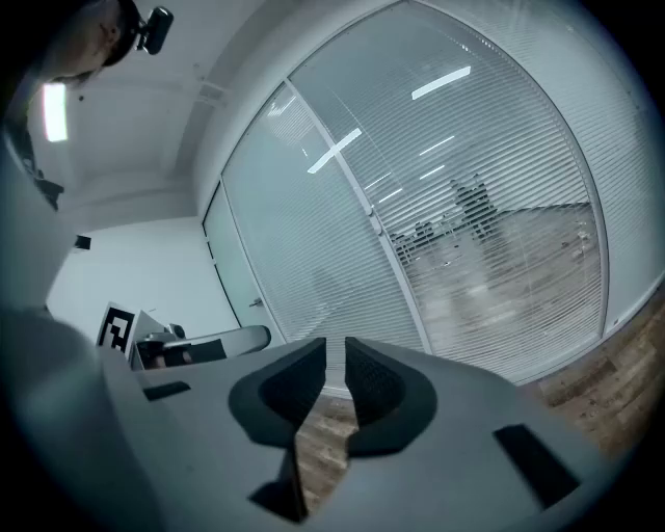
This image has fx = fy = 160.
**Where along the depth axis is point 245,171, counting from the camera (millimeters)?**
roughly 1177mm

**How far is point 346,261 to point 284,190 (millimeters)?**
roughly 646mm

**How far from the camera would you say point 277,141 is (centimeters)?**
roughly 93.2cm

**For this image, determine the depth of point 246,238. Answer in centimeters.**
roughly 133.6cm

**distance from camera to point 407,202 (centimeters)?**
roughly 63.8cm

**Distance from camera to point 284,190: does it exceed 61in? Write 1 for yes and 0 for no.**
0

